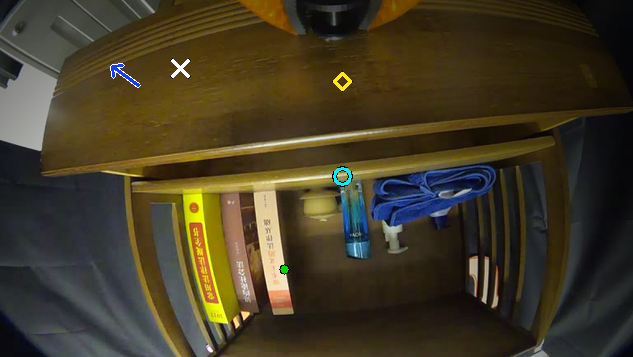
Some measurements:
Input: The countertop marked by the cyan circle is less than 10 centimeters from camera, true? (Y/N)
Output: N
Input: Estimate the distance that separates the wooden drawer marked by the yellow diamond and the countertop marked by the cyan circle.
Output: approximately 15.5 centimeters
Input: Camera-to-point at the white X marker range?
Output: approximately 15.0 centimeters
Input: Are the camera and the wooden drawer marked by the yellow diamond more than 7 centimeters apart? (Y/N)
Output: Y
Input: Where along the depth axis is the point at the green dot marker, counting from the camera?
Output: approximately 47.8 centimeters
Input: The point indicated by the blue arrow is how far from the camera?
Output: approximately 15.4 centimeters
